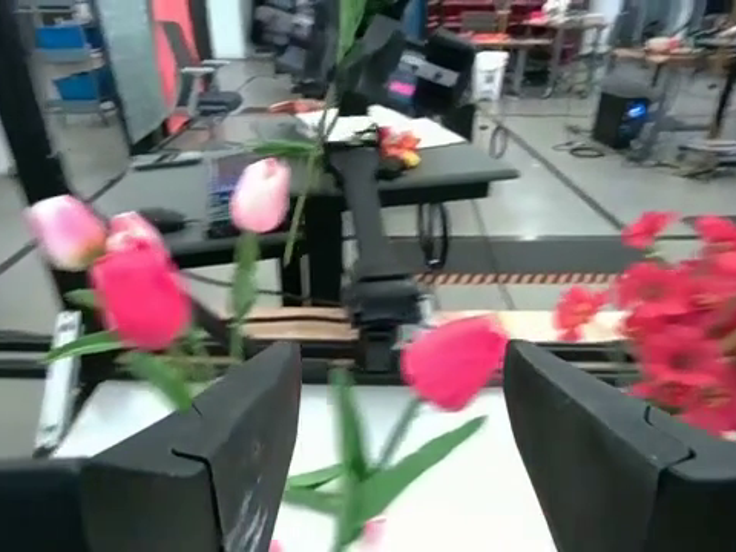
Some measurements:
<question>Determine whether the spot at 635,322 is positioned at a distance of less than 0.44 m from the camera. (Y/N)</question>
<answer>Y.</answer>
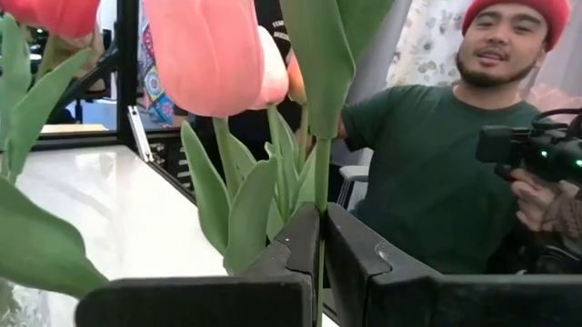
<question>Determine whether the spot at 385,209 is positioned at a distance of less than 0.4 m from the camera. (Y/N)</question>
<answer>N.</answer>
